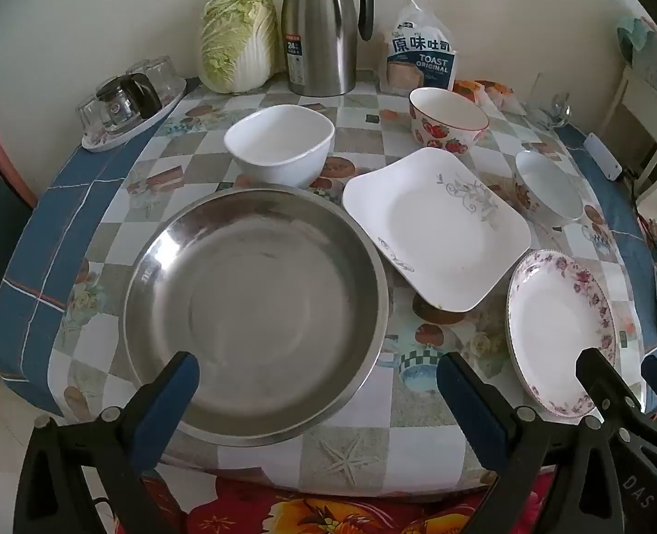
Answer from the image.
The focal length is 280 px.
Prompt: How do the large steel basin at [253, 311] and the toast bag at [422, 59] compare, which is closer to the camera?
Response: The large steel basin.

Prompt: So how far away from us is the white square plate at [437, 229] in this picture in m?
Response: 0.277 m.

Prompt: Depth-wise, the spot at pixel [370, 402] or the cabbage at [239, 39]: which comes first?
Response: The spot at pixel [370, 402].

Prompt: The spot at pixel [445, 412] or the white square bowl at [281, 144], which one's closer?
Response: The spot at pixel [445, 412].

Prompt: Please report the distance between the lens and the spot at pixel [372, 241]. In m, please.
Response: 0.243 m.

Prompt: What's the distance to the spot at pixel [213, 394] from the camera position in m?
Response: 0.201 m.

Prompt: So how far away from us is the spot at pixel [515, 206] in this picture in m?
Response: 0.304 m.

